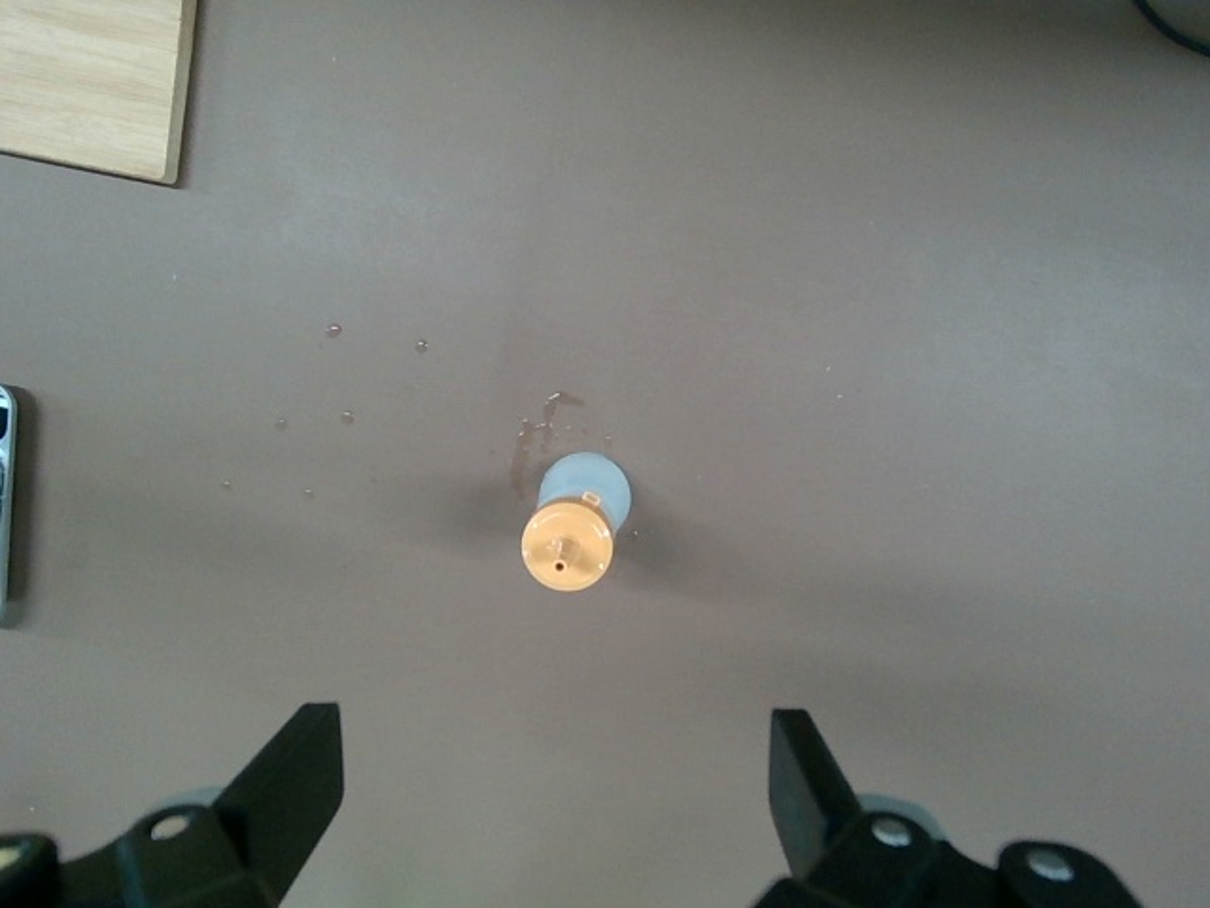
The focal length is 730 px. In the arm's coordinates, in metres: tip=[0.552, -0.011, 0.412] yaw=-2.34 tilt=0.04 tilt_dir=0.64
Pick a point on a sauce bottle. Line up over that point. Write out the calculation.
Sauce bottle: at (573, 532)
Where the gripper would land: (611, 481)
Error right in the image ≈ -0.017 m
Error up in the image ≈ -0.011 m
Image right, in the arm's axes = (cos(yaw), sin(yaw)) = (cos(-2.34), sin(-2.34)) = (-0.696, -0.718)
Image up, in the arm's axes = (-sin(yaw), cos(yaw)) = (0.718, -0.696)
Move = error right * image right + error up * image up = -0.017 * (-0.696, -0.718) + (-0.011) * (0.718, -0.696) = (0.004, 0.020) m
Target = tip + move = (0.552, -0.011) + (0.004, 0.020) = (0.556, 0.009) m
Distance to move = sqrt(0.004^2 + 0.020^2) = 0.02040 m
Lined up before moving (within 0.02 m)? 0.02040 >= 0.02, so no
